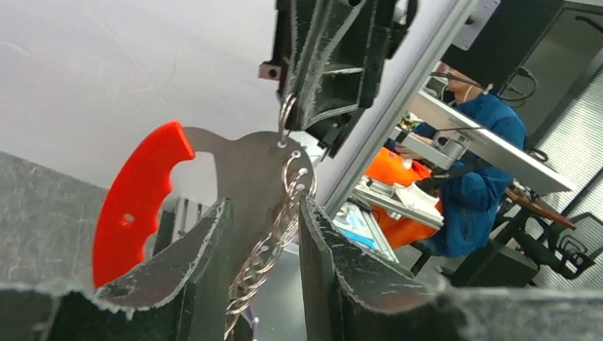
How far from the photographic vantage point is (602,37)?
4.384 m

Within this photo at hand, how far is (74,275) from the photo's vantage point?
1.839ft

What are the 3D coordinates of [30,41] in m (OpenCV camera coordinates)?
(-0.453, -0.216, 0.660)

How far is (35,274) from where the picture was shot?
1.731 feet

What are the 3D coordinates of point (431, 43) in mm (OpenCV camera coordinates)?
(238, -236, 788)

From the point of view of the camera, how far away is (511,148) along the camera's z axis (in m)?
0.921

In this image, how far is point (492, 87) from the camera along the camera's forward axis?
917 millimetres

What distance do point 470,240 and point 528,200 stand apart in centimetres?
191.5

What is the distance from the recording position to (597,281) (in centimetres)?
372.7

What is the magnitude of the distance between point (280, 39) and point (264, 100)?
1.675 ft

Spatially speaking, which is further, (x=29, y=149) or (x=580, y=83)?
(x=580, y=83)

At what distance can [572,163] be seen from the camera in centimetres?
421.7

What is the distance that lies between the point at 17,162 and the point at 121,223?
24.72 inches

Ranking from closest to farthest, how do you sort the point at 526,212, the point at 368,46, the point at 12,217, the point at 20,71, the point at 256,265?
1. the point at 256,265
2. the point at 368,46
3. the point at 12,217
4. the point at 20,71
5. the point at 526,212

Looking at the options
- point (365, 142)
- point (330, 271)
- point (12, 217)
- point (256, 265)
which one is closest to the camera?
point (330, 271)

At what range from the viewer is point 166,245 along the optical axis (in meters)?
0.715

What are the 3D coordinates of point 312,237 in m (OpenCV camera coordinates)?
(0.002, 0.017, 0.109)

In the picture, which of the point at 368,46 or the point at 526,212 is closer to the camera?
the point at 368,46

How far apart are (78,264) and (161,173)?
0.472 metres

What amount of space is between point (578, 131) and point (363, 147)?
167.78 inches

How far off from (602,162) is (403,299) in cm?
482.5

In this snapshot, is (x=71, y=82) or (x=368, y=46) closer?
(x=368, y=46)

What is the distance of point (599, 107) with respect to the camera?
4192 mm
